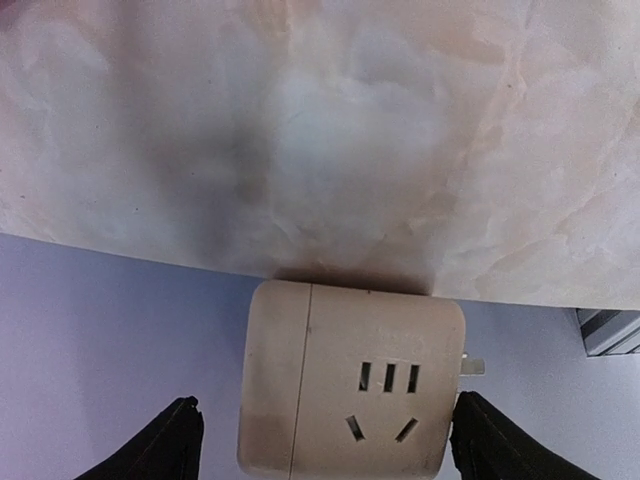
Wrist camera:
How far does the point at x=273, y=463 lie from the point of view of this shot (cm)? 7.5 centimetres.
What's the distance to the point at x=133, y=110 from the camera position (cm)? 6.6 centimetres.
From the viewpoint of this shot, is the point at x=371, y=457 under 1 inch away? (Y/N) N.
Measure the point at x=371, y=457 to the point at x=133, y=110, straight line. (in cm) 10.0 centimetres.
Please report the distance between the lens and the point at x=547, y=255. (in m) 0.092 metres.
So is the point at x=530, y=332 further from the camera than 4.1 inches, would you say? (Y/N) Y.
